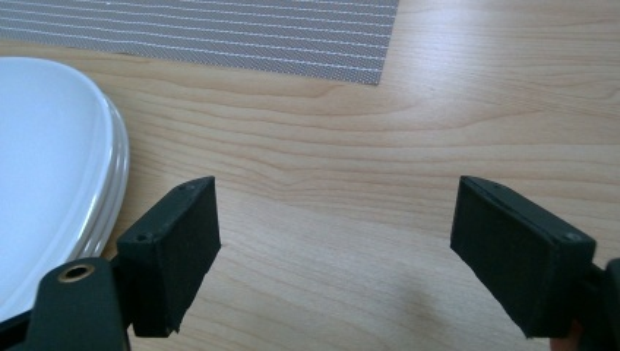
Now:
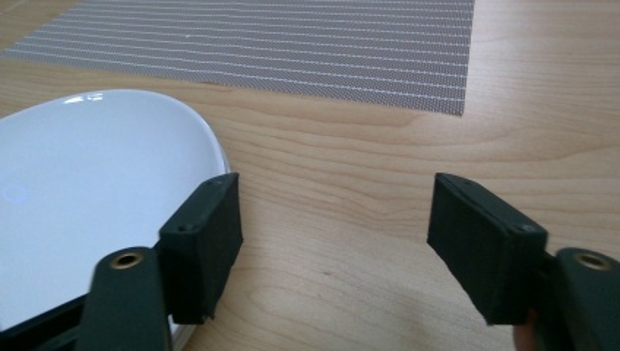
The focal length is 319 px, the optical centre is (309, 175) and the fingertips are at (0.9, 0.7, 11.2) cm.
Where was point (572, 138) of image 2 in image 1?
[476, 107]
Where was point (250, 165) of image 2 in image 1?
[159, 139]
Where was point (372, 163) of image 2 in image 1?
[282, 134]
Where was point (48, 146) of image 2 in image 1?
out of view
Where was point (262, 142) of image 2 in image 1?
[174, 115]
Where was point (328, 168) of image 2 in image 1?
[238, 140]
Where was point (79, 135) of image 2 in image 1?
out of view
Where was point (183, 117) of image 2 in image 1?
[77, 88]
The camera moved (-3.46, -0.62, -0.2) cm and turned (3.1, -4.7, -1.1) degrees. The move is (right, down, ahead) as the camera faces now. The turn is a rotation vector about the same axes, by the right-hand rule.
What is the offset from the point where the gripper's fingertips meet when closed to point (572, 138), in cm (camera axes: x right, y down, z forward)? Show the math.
In image 1: (476, 107)
Lens distortion: small
With the camera's turn undone = (476, 107) rotated by (-3.1, 4.7, 1.1) degrees = (510, 126)
Parallax in x = 510 - 572 = -62 px
Pixels from centre = 510 - 309 = 201 px
Depth = (focal length × move right - pixels from centre × move ahead) / parallax = (319 × (-3.46) - 201 × (-0.2)) / (-62) = (-1103.74 - (-40.2)) / (-62) = -1063.54 / (-62) = 17.2 cm
Right of the camera ≈ 14.4 cm
Down from the camera ≈ -2.0 cm
Offset = (right, down, depth) - fingertips = (14.4, -2.0, 17.2) - (0.9, 0.7, 11.2) = (13.5, -2.7, 6.0) cm
If I closed now, would that point be between the fingertips? no
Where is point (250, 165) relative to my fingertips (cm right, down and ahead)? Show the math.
In image 1: (159, 139)
Lens distortion: small
With the camera's turn undone = (159, 139) rotated by (-3.1, 4.7, 1.1) degrees = (191, 155)
Parallax in x = 191 - 250 = -59 px
Pixels from centre = 191 - 309 = -118 px
Depth = (focal length × move right - pixels from centre × move ahead) / parallax = (319 × (-3.46) - (-118) × (-0.2)) / (-59) = (-1103.74 - 23.6) / (-59) = -1127.34 / (-59) = 19.1 cm
Right of the camera = (x - centre x) × depth / focal length = (250 - 309) × 19.1 / 319 = -3.5 cm
Down from the camera = (y - centre y) × depth / focal length = (165 - 175) × 19.1 / 319 = -0.6 cm
Offset = (right, down, depth) - fingertips = (-3.5, -0.6, 19.1) - (0.9, 0.7, 11.2) = (-4.4, -1.3, 7.9) cm
If I closed now, would that point be between the fingertips? no
